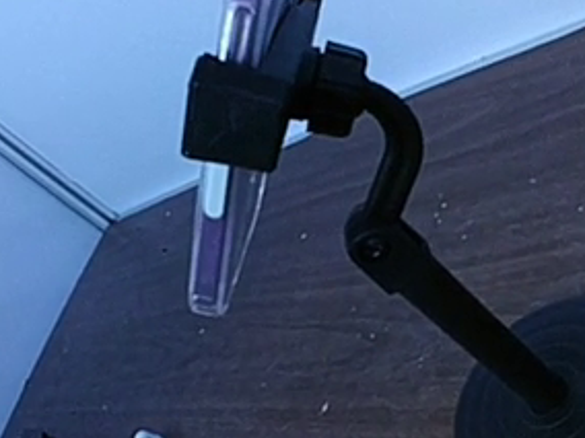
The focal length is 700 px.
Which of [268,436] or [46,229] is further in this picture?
[46,229]

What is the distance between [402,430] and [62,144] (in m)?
0.719

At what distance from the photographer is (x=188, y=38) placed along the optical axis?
0.680m

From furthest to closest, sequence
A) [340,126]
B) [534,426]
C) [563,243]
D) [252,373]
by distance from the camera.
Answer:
[252,373] → [563,243] → [534,426] → [340,126]

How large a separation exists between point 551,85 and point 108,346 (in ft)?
1.693

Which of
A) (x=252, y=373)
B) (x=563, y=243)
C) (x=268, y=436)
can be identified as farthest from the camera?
(x=252, y=373)

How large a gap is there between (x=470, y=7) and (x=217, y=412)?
1.214 feet

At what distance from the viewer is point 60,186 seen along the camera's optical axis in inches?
39.31

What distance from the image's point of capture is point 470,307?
24.5 centimetres

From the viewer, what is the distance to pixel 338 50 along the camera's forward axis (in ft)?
0.629

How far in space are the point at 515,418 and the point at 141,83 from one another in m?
0.595

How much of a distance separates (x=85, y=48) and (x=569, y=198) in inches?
22.36

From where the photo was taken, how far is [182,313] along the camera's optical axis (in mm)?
642

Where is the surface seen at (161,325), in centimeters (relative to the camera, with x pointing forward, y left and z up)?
(65.9, 12.6, -10.1)

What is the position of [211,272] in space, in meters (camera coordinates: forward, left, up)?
(0.205, 0.024, -0.016)

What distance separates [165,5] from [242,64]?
530 millimetres

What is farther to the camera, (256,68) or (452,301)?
(452,301)

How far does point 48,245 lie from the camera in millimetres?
982

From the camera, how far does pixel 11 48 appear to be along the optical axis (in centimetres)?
80.0

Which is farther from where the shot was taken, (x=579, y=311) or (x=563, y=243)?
(x=563, y=243)

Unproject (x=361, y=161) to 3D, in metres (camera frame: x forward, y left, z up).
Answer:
(0.573, -0.056, 0.047)

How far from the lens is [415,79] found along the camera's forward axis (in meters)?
0.614

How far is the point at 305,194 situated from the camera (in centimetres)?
60.9
